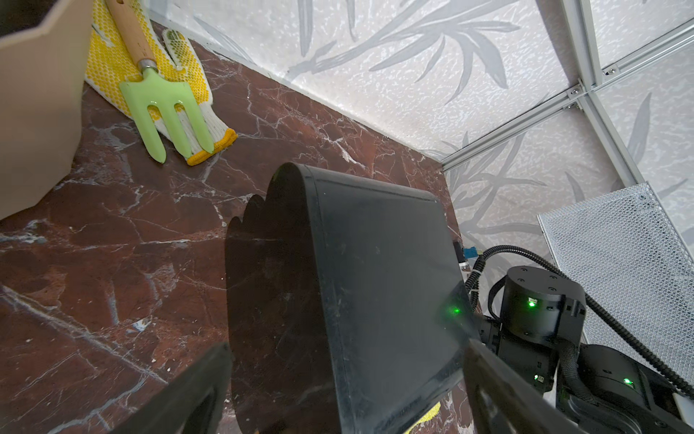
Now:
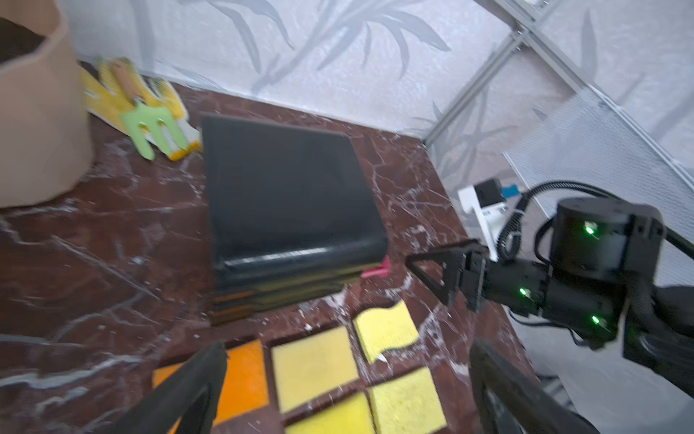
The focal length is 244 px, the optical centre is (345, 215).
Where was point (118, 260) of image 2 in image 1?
[110, 327]
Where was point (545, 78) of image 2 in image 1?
[587, 147]
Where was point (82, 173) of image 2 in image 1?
[61, 177]
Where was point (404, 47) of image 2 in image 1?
[467, 73]
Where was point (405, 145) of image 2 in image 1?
[429, 169]
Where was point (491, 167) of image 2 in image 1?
[507, 215]
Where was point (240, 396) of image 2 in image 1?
out of view
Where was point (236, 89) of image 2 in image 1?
[269, 66]
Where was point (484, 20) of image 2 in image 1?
[551, 69]
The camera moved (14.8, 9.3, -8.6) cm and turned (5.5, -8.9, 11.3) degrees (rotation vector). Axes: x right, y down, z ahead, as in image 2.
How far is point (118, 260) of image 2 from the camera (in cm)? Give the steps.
Same point in image 1: (110, 327)
Lens distortion: small, but non-square pixels can throw off triangulation
Depth ≈ 31.5 cm
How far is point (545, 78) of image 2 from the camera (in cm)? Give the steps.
Same point in image 1: (587, 147)
Lens distortion: small, but non-square pixels can throw off triangulation
Depth ≈ 60.8 cm
